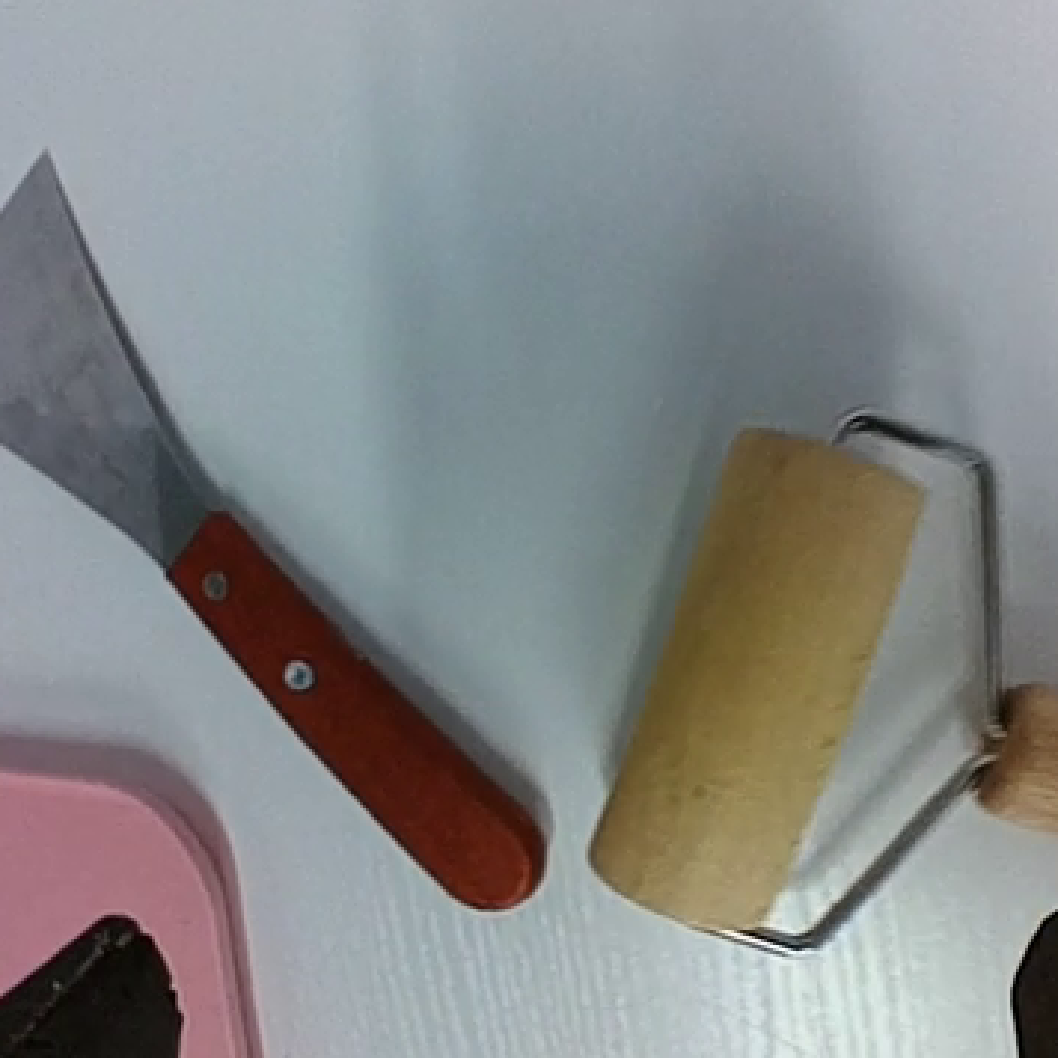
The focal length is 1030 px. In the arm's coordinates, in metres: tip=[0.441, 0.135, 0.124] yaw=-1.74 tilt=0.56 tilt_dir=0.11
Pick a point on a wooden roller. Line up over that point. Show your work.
Wooden roller: pixel (762, 679)
Where the gripper would land: (704, 773)
Offset right in the picture ≈ 0.010 m
Offset up in the picture ≈ 0.019 m
Picture right, in the arm's axes = (cos(yaw), sin(yaw)) = (cos(-1.74), sin(-1.74)) = (-0.168, -0.986)
Picture up, in the arm's axes = (-sin(yaw), cos(yaw)) = (0.986, -0.168)
Move = offset right × picture right + offset up × picture up = 0.010 × (-0.168, -0.986) + 0.019 × (0.986, -0.168) = (0.017, -0.013) m
New position = tip + move = (0.441, 0.135) + (0.017, -0.013) = (0.458, 0.122) m
Distance to move = √(0.017² + (-0.013)²) = 0.021 m
Already lined up (within 0.02 m)? 0.021 ≥ 0.02, so no
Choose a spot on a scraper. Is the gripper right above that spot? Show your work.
Scraper: pixel (209, 554)
Where the gripper would land: (704, 773)
Offset right in the picture ≈ -0.120 m
Offset up in the picture ≈ 0.041 m
Picture right, in the arm's axes = (cos(yaw), sin(yaw)) = (cos(-1.74), sin(-1.74)) = (-0.168, -0.986)
Picture up, in the arm's axes = (-sin(yaw), cos(yaw)) = (0.986, -0.168)
Move = offset right × picture right + offset up × picture up = -0.120 × (-0.168, -0.986) + 0.041 × (0.986, -0.168) = (0.061, 0.111) m
New position = tip + move = (0.441, 0.135) + (0.061, 0.111) = (0.502, 0.246) m
Distance to move = √(0.061² + 0.111²) = 0.127 m
Lined up (within 0.02 m)? 0.127 ≥ 0.02, so no
